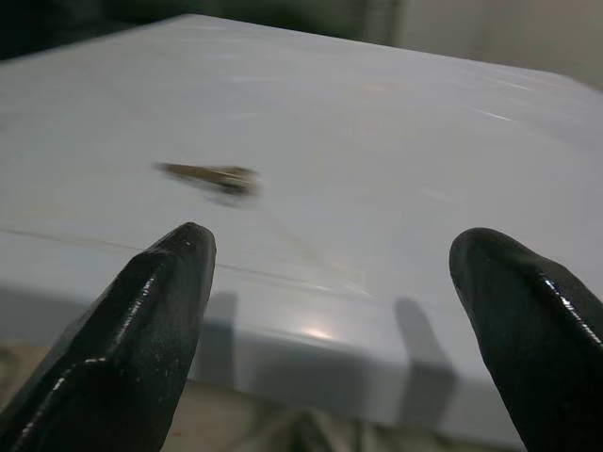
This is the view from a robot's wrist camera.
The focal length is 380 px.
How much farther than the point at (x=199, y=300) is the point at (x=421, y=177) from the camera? 20.2 centimetres
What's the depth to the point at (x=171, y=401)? 7.3 centimetres
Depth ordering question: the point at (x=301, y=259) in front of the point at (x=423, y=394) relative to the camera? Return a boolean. false
